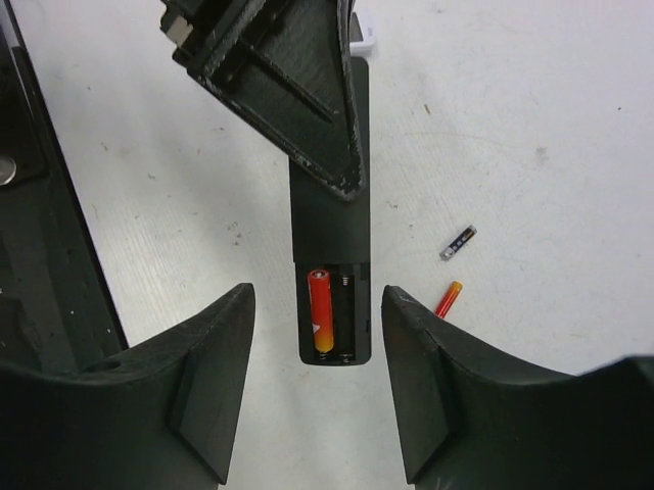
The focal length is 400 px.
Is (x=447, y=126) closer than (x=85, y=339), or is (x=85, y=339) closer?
(x=85, y=339)

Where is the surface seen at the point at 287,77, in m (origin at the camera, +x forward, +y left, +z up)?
(0.166, 0.015, 0.069)

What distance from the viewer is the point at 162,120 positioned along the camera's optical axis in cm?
38.1

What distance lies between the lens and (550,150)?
0.420 metres

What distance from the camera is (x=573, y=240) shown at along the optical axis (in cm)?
40.0

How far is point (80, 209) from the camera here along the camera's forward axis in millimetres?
355

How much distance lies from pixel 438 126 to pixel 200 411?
0.391m

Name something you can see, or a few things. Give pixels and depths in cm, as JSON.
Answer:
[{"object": "loose red battery", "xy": [448, 299], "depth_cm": 36.5}, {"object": "remote", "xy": [329, 219], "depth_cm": 18.9}, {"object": "dark grey battery", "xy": [458, 242], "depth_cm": 37.7}]

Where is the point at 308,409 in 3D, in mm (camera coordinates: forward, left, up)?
(339, 14, -141)

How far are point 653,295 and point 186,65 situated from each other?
1.531 feet

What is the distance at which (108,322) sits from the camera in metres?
0.337

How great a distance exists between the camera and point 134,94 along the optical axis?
1.258ft

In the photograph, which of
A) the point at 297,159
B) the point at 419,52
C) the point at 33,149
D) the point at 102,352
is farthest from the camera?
the point at 419,52

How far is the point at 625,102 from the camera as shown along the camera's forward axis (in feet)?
1.454

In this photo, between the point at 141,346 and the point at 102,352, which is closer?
the point at 141,346

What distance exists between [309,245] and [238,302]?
76 millimetres

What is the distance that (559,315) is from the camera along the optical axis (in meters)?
0.381

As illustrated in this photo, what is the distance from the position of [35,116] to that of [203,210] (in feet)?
0.588
